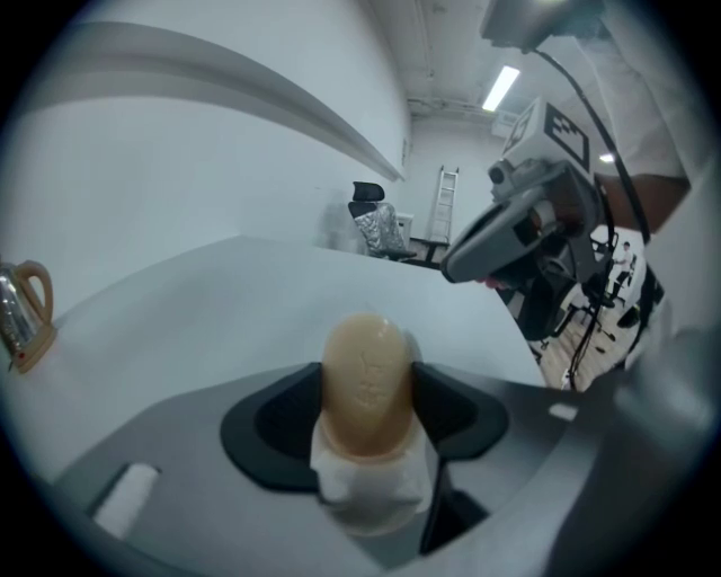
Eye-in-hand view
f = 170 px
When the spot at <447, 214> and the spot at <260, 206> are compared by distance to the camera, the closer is the spot at <260, 206>.
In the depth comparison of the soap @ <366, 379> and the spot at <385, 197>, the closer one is the soap @ <366, 379>.
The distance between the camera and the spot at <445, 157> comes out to 118 inches.
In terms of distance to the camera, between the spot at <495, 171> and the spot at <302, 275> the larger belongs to the spot at <302, 275>.
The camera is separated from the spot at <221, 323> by 8 inches.
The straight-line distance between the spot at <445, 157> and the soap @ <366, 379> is 175 inches.
